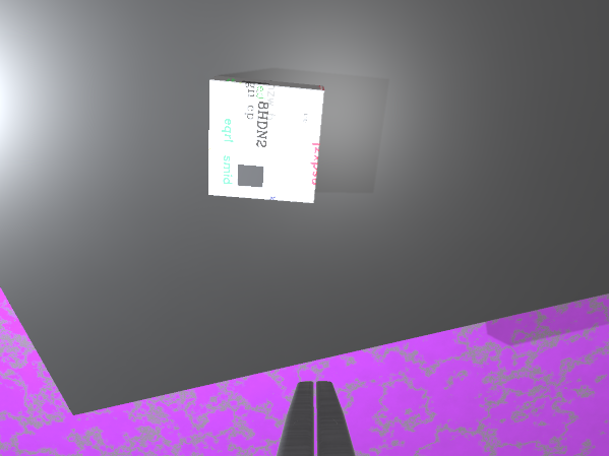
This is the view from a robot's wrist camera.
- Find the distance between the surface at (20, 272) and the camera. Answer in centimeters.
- Roughly 49.6 cm.
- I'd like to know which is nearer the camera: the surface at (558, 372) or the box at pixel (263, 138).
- The box at pixel (263, 138).
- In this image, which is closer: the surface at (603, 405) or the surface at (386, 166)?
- The surface at (386, 166).
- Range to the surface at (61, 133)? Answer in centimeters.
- Roughly 44.5 cm.
